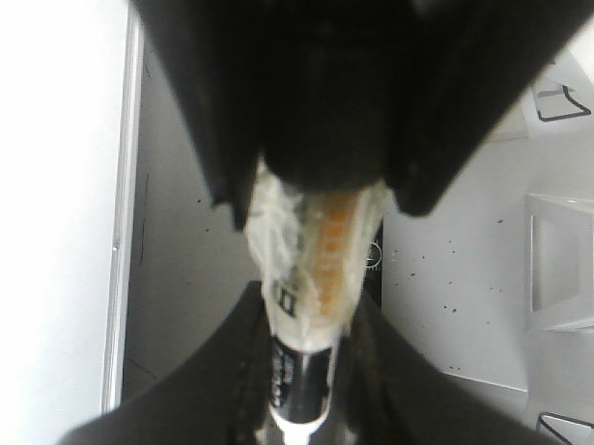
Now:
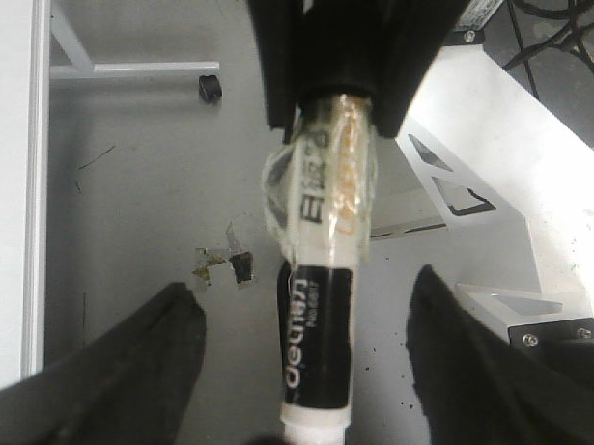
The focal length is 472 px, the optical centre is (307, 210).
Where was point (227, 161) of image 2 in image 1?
hidden
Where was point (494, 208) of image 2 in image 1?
[588, 112]
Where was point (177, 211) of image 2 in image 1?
hidden
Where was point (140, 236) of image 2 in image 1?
hidden
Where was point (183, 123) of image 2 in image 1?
hidden
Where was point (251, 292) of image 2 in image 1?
hidden
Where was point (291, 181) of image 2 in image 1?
moved
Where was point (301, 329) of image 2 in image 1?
moved
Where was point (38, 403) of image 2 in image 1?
on the gripper
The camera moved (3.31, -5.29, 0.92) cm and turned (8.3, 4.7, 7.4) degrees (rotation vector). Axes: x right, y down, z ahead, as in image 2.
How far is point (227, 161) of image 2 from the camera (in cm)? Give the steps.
In image 1: hidden, so can't triangulate
Depth ≈ 111.5 cm
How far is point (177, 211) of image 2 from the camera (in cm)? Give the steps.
In image 1: hidden, so can't triangulate
Depth ≈ 107.1 cm
